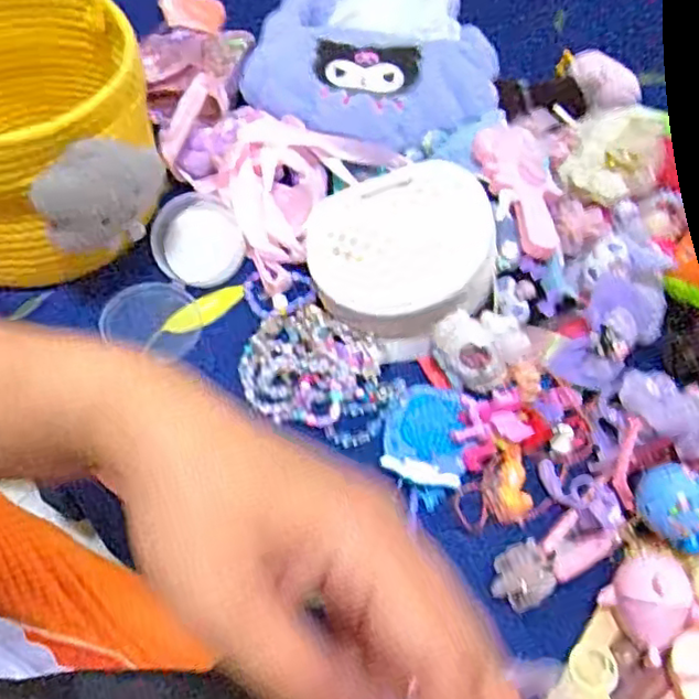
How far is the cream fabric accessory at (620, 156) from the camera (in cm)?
60.8
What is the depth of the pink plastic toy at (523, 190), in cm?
60.2
